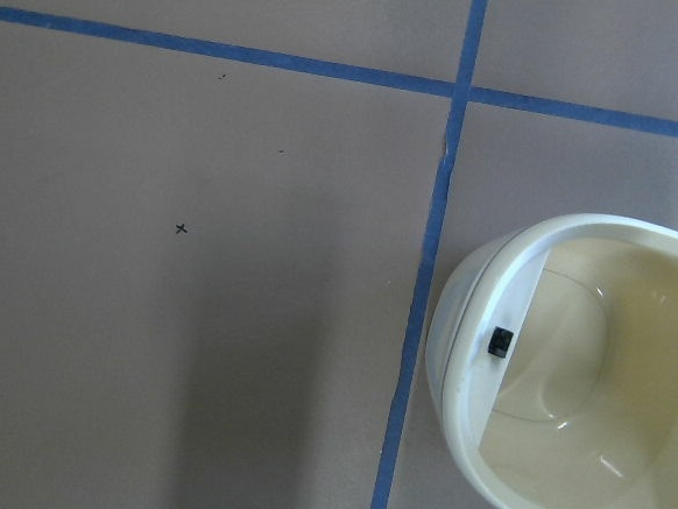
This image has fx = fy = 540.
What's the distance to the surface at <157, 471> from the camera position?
365 mm, roughly.
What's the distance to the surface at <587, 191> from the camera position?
354 mm, roughly.
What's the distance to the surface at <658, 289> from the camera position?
291 mm, roughly.
